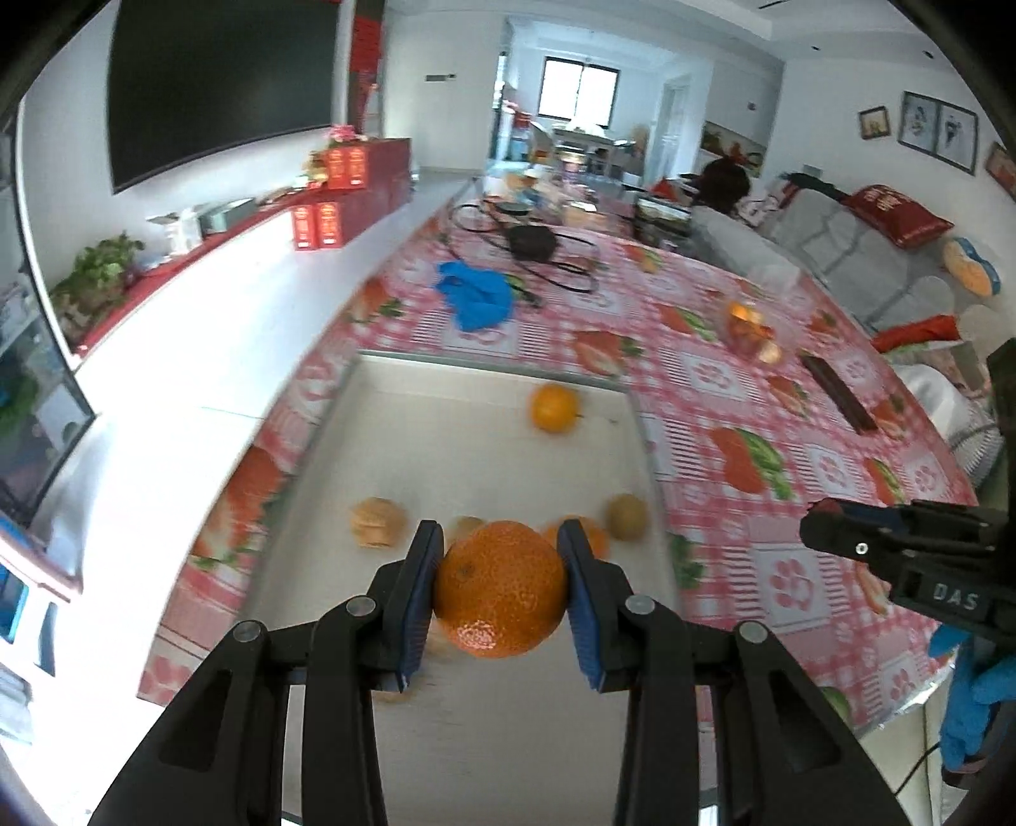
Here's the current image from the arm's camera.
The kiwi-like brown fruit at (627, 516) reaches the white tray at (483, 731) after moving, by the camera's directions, 8.2 cm left, 8.9 cm down and 7.4 cm back.
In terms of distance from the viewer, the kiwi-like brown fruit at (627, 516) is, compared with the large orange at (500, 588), farther.
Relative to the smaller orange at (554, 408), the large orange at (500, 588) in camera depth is closer.
